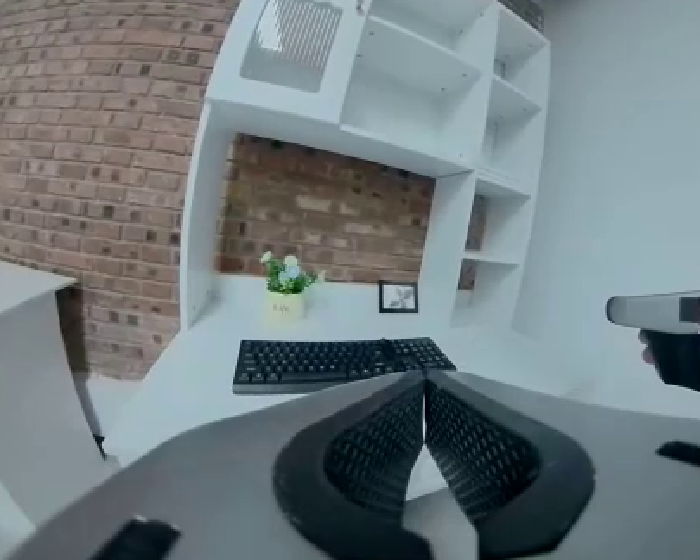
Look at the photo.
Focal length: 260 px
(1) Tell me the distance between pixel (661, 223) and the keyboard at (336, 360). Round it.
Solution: Approx. 44 inches
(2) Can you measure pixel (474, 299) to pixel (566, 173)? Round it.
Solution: Approx. 29 inches
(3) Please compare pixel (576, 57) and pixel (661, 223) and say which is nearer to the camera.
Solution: Pixel (661, 223)
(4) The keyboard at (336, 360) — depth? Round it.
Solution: Approx. 21 inches
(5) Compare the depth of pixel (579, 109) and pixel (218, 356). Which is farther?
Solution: Pixel (579, 109)
